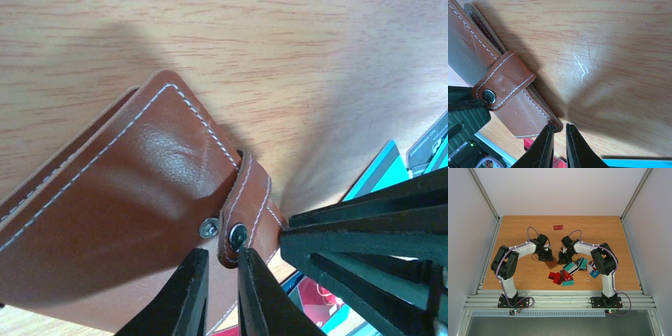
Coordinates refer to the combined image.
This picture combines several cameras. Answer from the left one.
> How should I move — left/right, up/down — so the gripper aims at the body stud at (208, 228)?
I'd say 0.5 cm to the left and 1.0 cm up.
> The closing strap at (248, 203): how far above or below the gripper axis, as the wrist camera sees it?
Around 1.8 cm up, I think.
> How far must the arm move sideways so the gripper is aligned with the closing strap at (248, 203)?
I'd say 0.9 cm to the right.
> Lining up with the strap stud at (238, 235) — what's the left/right and up/down move for the gripper?
Just 0.5 cm to the right and 0.9 cm up.
> How far away along the pointing direction is the closing strap at (248, 203) from the gripper fingertips?
Approx. 1.0 cm.
